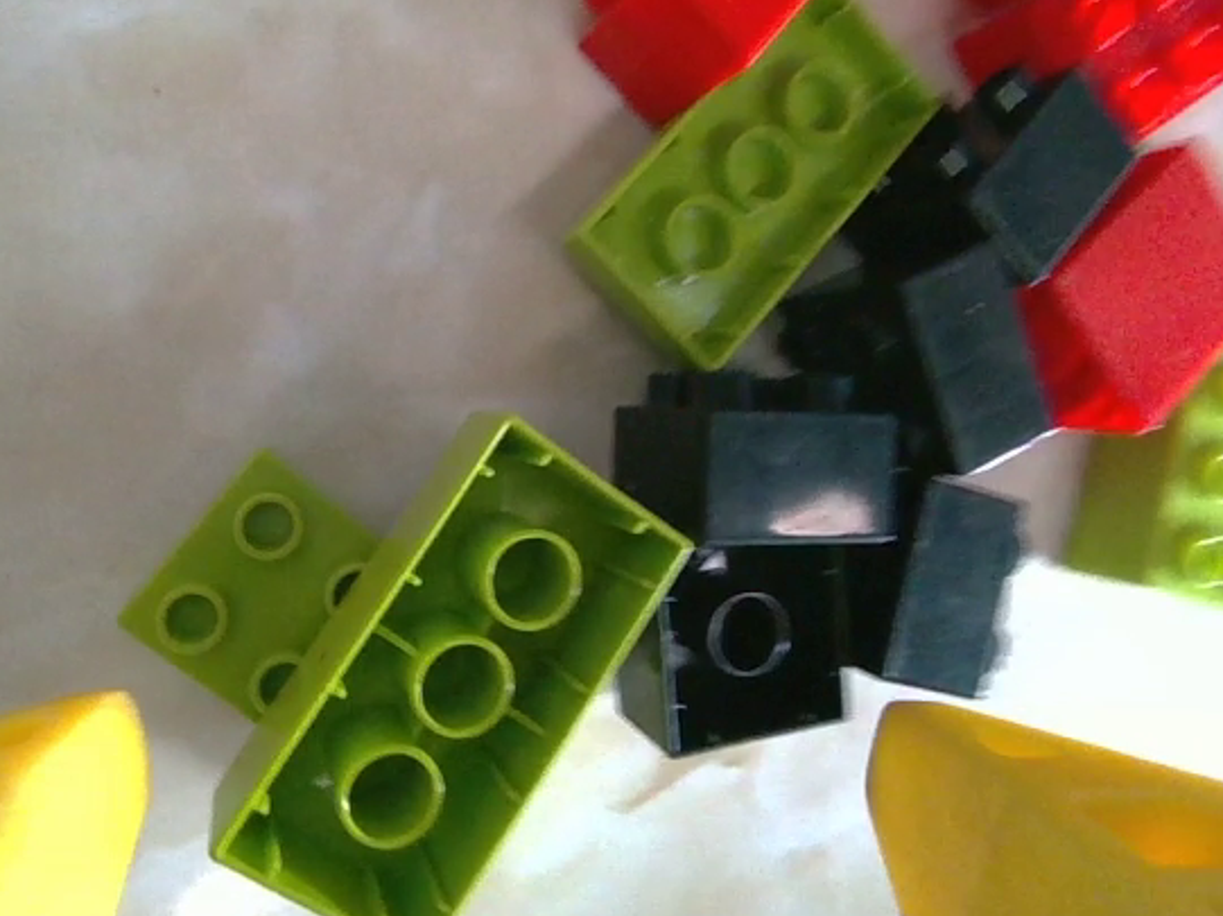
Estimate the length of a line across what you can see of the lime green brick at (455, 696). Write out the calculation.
True size ~ 3.4 cm
Endpoints: (333, 617), (553, 761)
Size in pixels = sqrt((553 - 333)**2 + (761 - 617)**2) = 263 px
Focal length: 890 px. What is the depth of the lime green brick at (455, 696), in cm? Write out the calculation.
Distance = focal length * true size / size in pixels = 890 * 3.4 / 263 = 11.5 cm
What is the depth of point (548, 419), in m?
0.148
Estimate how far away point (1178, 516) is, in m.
0.162
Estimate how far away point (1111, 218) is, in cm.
14.1
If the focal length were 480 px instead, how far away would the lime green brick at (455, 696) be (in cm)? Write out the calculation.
Distance = focal length * true size / size in pixels = 480 * 3.4 / 263 = 6.2 cm
